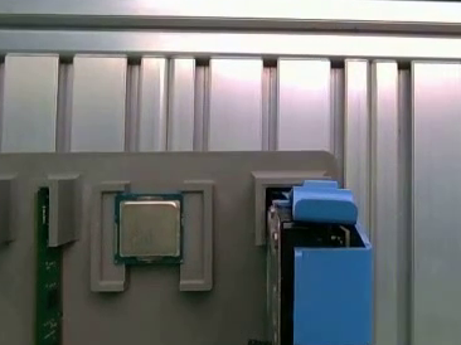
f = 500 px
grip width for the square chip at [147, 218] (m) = 0.034
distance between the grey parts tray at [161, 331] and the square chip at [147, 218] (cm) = 6.5
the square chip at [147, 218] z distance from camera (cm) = 26.4
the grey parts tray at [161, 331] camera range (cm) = 27.3
